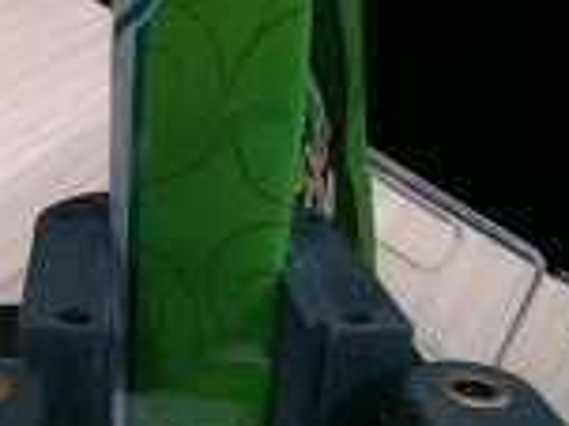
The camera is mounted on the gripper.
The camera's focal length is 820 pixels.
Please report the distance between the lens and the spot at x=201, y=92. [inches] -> 3.4
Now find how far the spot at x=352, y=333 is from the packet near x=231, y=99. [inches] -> 1.0
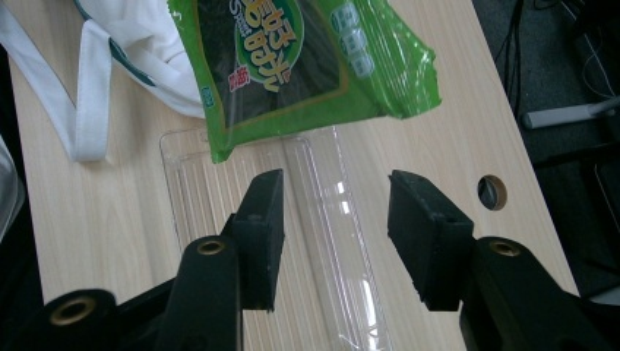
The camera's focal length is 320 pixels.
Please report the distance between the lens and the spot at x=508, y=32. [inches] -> 53.2
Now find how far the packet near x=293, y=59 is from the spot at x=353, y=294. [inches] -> 11.1
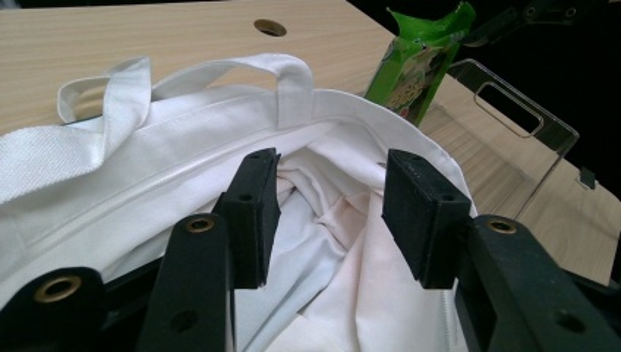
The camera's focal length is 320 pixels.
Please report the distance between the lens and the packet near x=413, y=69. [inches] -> 9.9
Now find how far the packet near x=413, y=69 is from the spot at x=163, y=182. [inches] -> 7.9
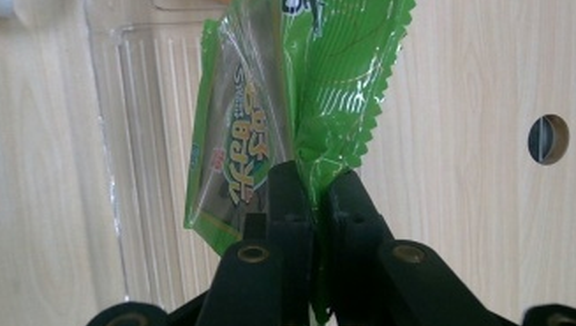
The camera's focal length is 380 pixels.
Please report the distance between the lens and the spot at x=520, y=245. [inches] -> 15.2
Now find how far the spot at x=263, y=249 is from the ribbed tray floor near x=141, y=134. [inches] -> 9.8
